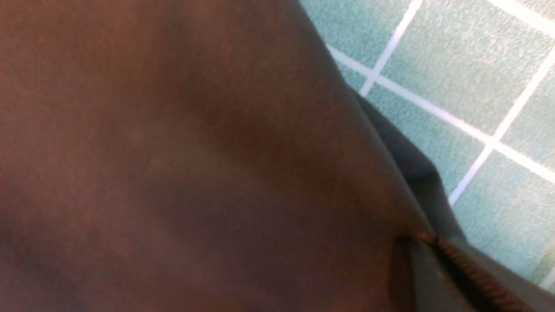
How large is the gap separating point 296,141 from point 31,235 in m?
0.101

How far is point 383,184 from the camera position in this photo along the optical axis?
0.123 m

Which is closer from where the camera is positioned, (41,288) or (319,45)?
(319,45)

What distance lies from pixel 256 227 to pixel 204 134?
3.6cm

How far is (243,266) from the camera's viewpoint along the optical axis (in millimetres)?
139

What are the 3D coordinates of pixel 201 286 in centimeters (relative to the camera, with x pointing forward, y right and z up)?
(14.3, -3.0, -4.5)

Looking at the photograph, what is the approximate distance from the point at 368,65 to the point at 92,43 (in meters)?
0.087

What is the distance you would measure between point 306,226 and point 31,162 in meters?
0.096

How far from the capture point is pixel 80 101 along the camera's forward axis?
12.8 cm

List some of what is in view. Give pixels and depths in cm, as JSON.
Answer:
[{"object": "shirt fabric", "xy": [173, 151], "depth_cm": 13.0}]

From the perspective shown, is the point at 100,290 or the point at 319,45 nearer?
the point at 319,45

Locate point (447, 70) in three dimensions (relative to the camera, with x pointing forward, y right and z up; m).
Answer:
(0.126, 0.051, 0.030)

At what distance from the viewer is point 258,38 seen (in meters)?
0.119

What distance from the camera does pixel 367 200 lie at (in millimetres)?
126

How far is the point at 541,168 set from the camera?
0.126 metres

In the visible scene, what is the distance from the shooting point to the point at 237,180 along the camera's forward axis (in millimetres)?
130

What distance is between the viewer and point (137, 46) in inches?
4.77

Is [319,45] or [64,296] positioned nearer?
[319,45]
